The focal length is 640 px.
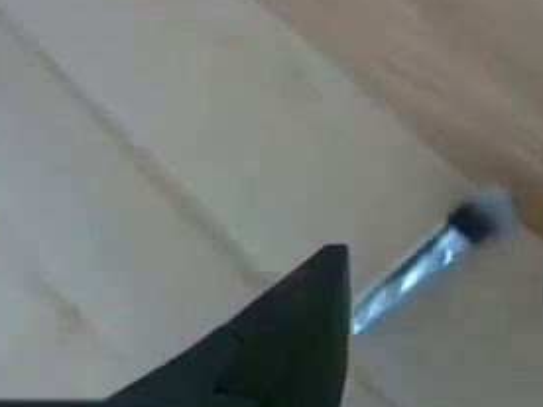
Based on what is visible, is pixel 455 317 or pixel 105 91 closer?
pixel 455 317

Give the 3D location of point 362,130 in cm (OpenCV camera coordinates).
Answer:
(1.8, -1.4, 12.4)

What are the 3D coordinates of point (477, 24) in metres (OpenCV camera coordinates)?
(0.037, -0.033, 0.110)

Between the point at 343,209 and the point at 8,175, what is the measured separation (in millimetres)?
95

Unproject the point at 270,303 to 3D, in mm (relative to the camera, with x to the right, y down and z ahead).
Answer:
(0, 13, 84)

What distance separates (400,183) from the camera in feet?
0.398

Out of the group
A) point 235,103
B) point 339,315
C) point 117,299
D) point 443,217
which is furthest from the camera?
point 117,299

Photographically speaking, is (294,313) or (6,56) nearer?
(294,313)

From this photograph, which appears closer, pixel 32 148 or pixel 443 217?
pixel 443 217

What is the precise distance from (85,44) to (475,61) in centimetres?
9.5

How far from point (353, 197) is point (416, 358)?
34 mm

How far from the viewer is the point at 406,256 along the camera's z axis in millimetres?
122

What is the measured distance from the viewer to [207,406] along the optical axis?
59 millimetres

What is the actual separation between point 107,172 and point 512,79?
3.85 inches

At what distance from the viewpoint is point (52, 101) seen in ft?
0.549

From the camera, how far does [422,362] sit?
123mm

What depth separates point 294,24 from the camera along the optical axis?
130 millimetres

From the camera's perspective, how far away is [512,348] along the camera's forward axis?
0.113 meters

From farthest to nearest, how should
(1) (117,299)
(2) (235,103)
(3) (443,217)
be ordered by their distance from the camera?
(1) (117,299) → (2) (235,103) → (3) (443,217)

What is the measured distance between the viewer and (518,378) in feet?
0.372

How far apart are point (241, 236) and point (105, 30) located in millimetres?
60

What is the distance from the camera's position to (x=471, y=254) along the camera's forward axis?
0.378ft

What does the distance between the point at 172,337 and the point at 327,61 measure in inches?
2.89
